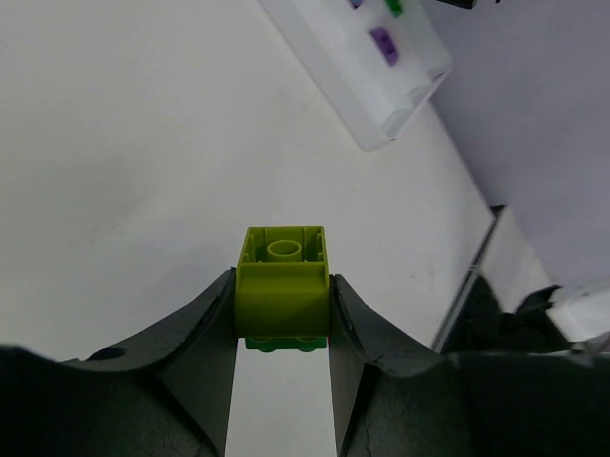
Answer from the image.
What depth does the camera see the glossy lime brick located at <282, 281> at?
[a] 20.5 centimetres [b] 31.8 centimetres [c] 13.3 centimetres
[c] 13.3 centimetres
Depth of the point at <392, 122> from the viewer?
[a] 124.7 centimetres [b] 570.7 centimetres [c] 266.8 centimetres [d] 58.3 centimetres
[d] 58.3 centimetres
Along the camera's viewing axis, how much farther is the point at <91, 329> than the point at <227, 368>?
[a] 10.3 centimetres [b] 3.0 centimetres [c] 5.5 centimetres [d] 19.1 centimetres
[d] 19.1 centimetres
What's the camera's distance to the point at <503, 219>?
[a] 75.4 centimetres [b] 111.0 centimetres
[a] 75.4 centimetres
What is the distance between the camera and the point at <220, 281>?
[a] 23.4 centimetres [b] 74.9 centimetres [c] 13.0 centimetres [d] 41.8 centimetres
[c] 13.0 centimetres
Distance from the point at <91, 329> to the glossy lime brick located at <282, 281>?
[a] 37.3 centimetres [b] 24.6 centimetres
[b] 24.6 centimetres
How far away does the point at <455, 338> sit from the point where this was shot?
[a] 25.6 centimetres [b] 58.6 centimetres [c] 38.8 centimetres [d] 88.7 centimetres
[b] 58.6 centimetres
